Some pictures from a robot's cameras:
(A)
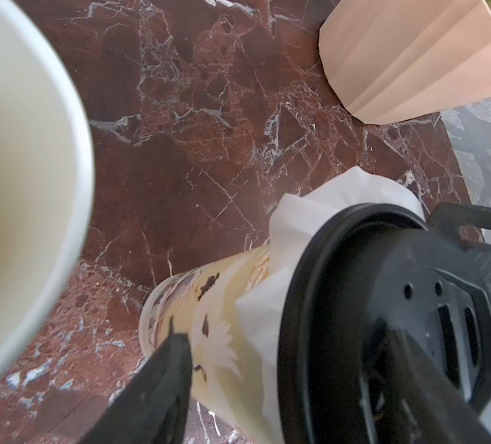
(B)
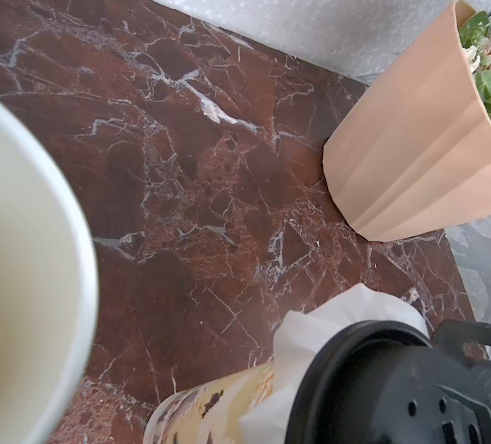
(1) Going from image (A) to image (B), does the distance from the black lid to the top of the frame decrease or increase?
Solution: increase
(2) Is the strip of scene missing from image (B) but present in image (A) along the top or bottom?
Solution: bottom
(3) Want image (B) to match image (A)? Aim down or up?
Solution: down
